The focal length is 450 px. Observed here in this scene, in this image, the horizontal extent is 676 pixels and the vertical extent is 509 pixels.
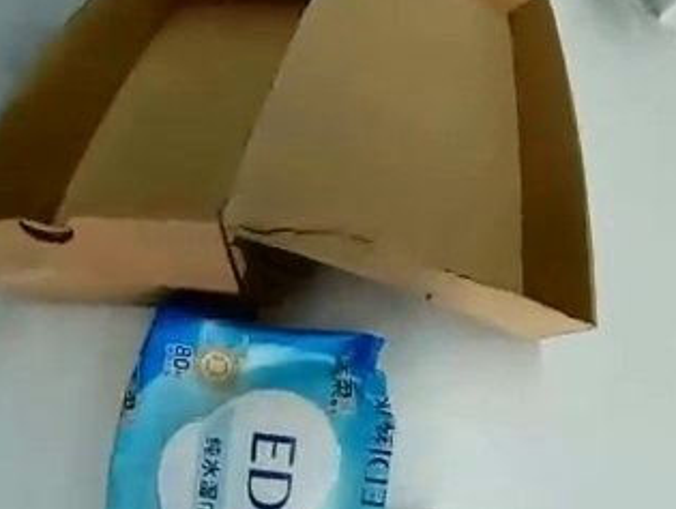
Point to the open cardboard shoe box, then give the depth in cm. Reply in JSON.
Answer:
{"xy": [290, 117], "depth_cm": 17.3}

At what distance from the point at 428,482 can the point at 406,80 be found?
0.204 meters

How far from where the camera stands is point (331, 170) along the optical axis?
0.583 ft

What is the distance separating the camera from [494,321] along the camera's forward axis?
0.191 meters

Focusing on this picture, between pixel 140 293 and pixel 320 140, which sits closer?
pixel 320 140

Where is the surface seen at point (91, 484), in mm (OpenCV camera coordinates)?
(-132, 103, 186)

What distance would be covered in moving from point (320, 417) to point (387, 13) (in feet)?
0.720

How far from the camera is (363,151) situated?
0.631ft

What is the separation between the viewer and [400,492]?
0.186m

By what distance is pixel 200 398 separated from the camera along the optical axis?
0.172 meters

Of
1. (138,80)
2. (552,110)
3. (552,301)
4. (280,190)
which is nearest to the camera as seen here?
(280,190)

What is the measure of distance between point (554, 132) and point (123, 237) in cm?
23.1

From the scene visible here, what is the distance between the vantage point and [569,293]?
19.7 centimetres

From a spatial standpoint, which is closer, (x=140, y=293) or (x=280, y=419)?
(x=280, y=419)

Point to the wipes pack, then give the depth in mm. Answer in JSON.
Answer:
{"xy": [247, 495], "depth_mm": 154}

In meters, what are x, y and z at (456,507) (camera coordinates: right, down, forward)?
(0.054, 0.117, 0.183)

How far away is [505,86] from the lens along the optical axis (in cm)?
28.7

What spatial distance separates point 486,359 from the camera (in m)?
0.217

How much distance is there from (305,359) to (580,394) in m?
0.148
